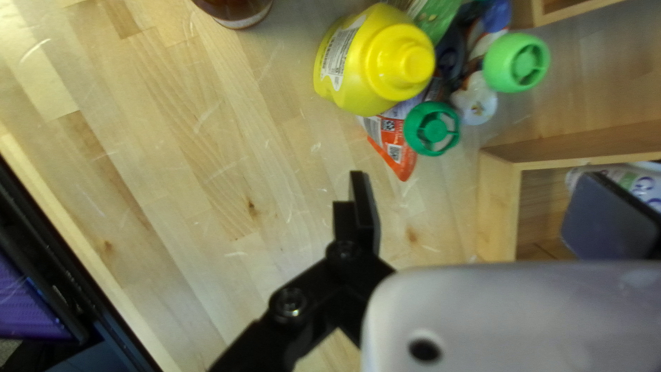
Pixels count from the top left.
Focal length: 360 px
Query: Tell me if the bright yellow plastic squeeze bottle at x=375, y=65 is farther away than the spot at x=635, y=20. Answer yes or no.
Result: no
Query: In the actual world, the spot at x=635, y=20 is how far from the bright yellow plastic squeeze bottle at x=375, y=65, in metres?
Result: They're about 0.346 metres apart.
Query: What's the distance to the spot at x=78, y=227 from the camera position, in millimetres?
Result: 322 millimetres.
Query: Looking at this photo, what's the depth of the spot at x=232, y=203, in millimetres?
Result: Somewhere near 342 millimetres.
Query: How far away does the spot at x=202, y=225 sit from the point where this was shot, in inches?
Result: Somewhere near 13.5 inches.
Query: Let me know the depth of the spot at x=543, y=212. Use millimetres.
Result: 404 millimetres from the camera.
